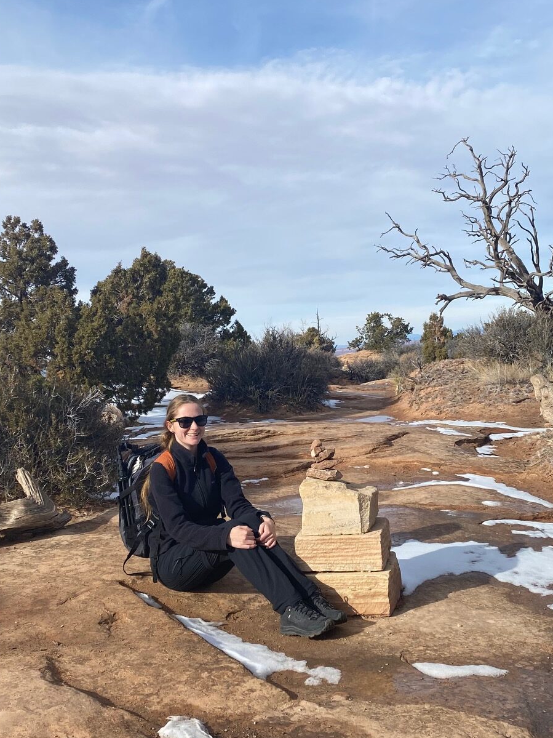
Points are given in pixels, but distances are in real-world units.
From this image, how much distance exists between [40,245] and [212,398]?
11413mm

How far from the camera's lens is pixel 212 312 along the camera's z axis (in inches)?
1119

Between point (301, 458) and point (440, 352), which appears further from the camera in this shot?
point (440, 352)

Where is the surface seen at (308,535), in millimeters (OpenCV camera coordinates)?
(196, 1025, 4873)

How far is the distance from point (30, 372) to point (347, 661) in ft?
31.8

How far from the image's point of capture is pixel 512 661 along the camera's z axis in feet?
13.1

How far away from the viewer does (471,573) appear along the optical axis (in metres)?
5.47

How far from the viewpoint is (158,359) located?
15.9 m

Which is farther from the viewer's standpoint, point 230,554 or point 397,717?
point 230,554

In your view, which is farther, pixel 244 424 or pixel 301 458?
pixel 244 424

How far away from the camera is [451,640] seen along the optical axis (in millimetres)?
4275

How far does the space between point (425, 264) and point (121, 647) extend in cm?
1638

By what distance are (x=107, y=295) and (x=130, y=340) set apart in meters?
1.00

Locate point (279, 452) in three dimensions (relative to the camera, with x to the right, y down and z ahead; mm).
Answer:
(42, 1222, 11514)

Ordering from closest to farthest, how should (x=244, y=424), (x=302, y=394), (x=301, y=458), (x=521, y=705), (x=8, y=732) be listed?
(x=8, y=732), (x=521, y=705), (x=301, y=458), (x=244, y=424), (x=302, y=394)

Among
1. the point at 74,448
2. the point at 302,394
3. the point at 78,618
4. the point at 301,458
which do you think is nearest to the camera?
the point at 78,618

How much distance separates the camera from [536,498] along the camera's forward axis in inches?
336

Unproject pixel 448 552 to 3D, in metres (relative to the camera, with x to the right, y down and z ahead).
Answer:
(1.28, 1.38, 5.95)

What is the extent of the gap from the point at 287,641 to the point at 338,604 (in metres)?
0.51

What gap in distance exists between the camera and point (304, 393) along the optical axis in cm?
1987

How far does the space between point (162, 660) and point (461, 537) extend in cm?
323

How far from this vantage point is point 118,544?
5981 mm

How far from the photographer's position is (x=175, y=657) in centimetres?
394
